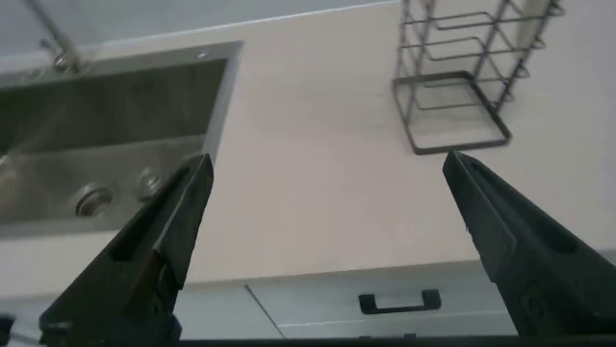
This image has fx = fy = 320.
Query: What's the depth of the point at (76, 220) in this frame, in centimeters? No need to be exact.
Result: Roughly 40 cm from the viewpoint.
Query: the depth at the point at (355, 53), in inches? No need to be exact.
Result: Maybe 22 in.
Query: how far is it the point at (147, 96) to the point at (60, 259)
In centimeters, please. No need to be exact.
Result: Looks like 43 cm.
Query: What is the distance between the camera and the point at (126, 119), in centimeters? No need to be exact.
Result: The point at (126, 119) sits about 72 cm away.
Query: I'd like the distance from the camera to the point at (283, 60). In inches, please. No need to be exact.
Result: Roughly 23 in.
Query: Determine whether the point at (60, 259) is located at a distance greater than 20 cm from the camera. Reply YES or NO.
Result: YES.
